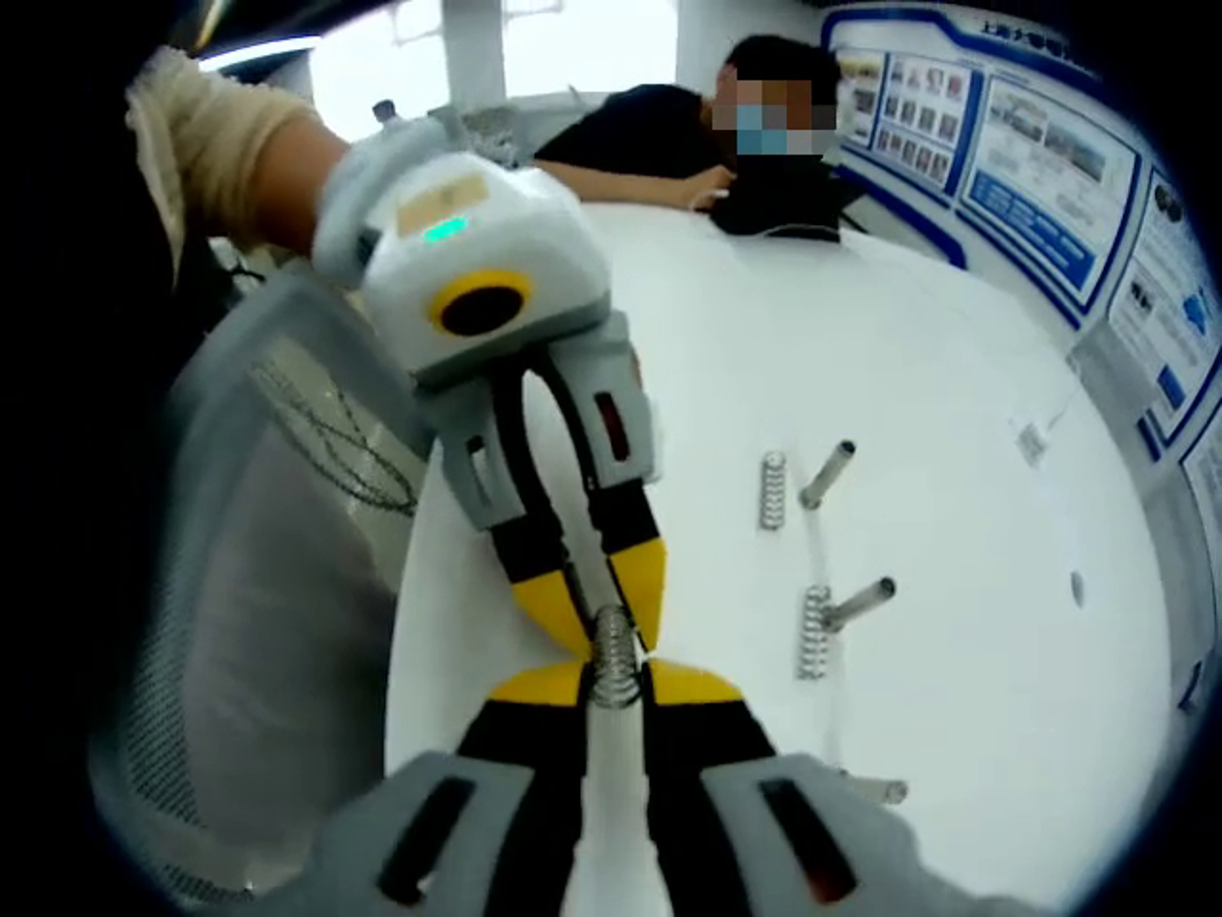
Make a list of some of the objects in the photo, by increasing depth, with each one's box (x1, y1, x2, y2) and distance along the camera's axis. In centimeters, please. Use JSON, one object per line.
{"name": "metal rod", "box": [825, 577, 897, 632], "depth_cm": 14.8}
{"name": "metal rod", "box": [800, 439, 855, 510], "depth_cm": 23.2}

